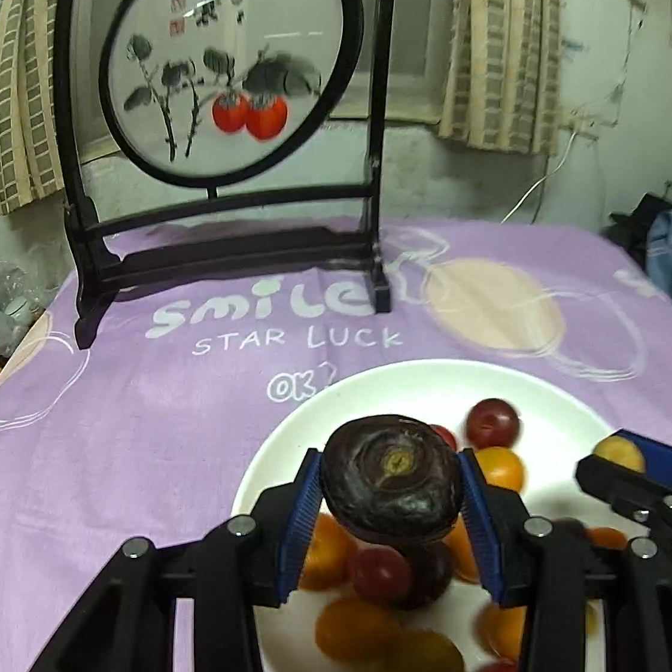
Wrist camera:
Hey, can you tell me if the dark purple wrinkled fruit at <391, 482> is wider than 80 mm? Return a boolean. False
To get to the white plate at <556, 401> in this view, which way must the dark purple wrinkled fruit at <391, 482> slide, left or right? right
Vertically in the image, from the dark purple wrinkled fruit at <391, 482> to the round painted screen: up or down? up
Relative to the photo, should the purple cloth at <119, 432> be pushed down or up so it arrives at the round painted screen? up
Relative to where the dark purple wrinkled fruit at <391, 482> is, is the purple cloth at <119, 432> farther from the lens or closer to it? farther
